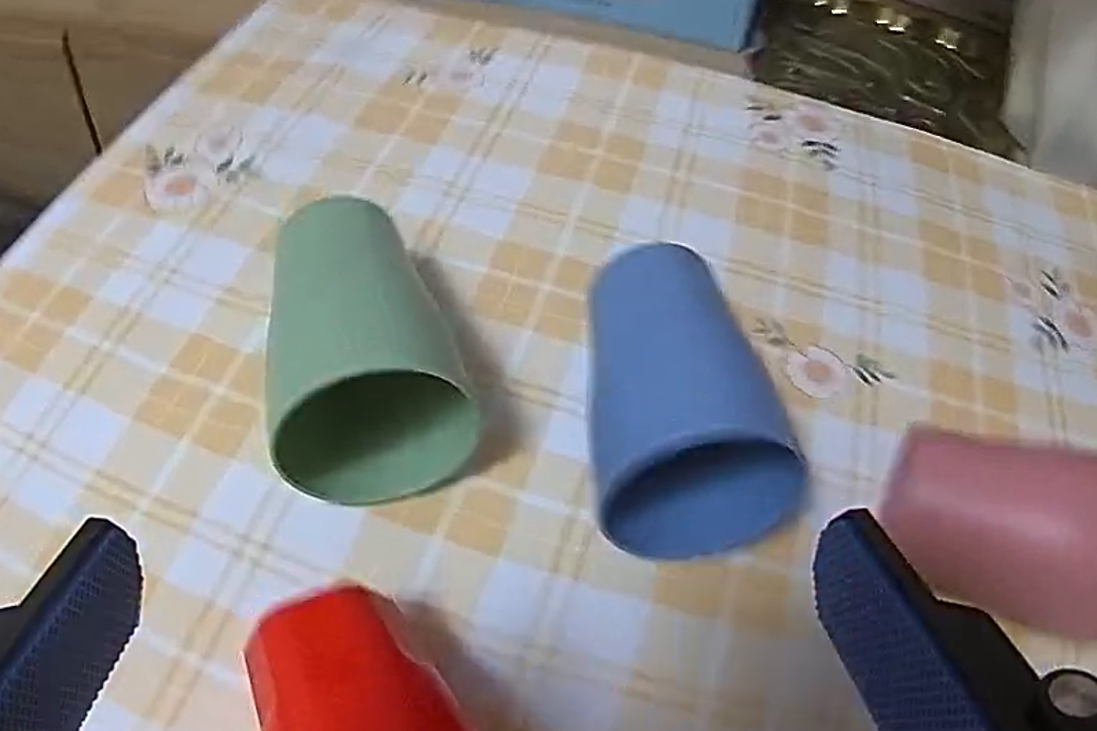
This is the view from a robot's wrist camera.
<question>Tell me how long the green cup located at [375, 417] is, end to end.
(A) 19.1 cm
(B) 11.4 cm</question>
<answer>B</answer>
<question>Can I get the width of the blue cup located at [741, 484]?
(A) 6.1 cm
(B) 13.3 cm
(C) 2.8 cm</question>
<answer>A</answer>
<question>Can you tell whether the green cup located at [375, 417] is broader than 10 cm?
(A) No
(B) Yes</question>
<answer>A</answer>
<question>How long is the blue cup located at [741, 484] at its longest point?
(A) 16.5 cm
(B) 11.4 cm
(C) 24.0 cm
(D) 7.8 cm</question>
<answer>B</answer>
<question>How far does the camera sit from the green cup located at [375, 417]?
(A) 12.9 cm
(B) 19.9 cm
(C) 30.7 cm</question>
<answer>C</answer>
